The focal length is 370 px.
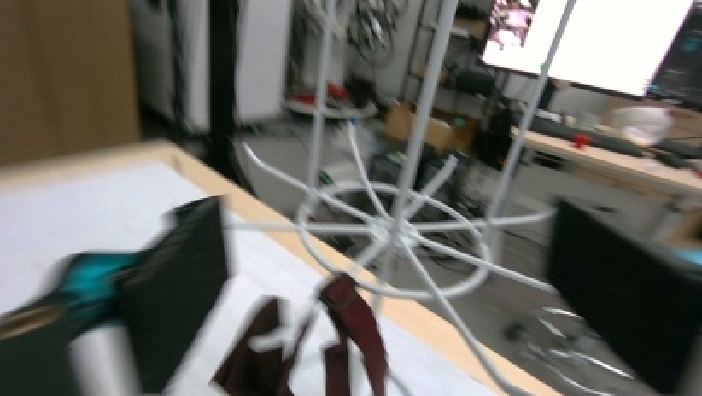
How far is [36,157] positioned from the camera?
1.61 m

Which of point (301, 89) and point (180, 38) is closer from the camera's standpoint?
point (180, 38)

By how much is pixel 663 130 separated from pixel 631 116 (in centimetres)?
11.3

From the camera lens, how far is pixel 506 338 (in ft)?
4.44

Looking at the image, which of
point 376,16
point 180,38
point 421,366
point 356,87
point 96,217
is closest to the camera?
point 421,366

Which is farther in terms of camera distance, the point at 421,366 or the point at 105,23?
the point at 105,23

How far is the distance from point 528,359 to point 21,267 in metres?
1.41

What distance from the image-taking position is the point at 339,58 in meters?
3.14

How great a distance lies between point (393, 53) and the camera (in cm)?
332.2

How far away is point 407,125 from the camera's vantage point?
2570 mm

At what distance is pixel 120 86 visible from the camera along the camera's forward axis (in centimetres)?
177.2

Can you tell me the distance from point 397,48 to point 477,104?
3.063 ft

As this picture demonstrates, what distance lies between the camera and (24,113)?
5.021 feet

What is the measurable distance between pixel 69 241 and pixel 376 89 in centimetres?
326.9

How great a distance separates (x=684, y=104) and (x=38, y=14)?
8.036 feet

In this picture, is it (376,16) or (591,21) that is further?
(376,16)

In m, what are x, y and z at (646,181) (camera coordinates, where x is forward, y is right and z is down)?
(1.103, 0.877, -0.048)

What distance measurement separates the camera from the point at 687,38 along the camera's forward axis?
1.23 metres

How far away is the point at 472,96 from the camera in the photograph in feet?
9.32

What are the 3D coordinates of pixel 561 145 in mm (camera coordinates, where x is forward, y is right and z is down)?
(1197, 676, -168)

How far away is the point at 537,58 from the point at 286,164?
4.640 feet

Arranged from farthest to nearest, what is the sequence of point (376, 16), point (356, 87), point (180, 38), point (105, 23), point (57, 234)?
point (356, 87) → point (376, 16) → point (105, 23) → point (180, 38) → point (57, 234)

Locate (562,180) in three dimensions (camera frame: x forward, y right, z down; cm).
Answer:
(159.9, 91.0, -7.7)
